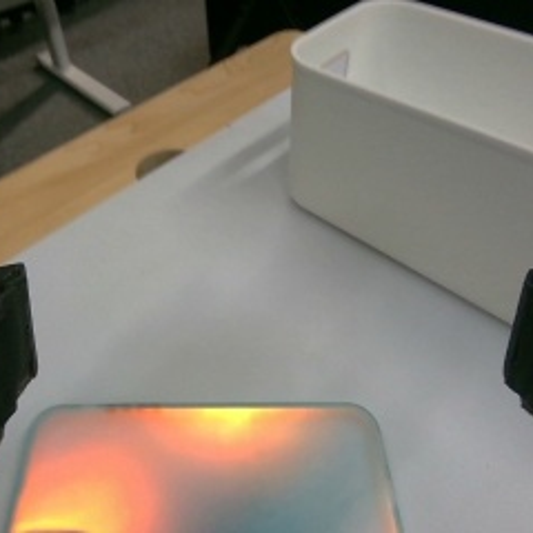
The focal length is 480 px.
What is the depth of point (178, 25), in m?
1.913
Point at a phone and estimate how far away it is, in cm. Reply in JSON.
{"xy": [143, 469], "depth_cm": 19.3}
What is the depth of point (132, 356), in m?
0.233
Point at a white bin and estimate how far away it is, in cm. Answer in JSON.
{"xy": [494, 147], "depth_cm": 18.6}
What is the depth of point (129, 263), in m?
0.271
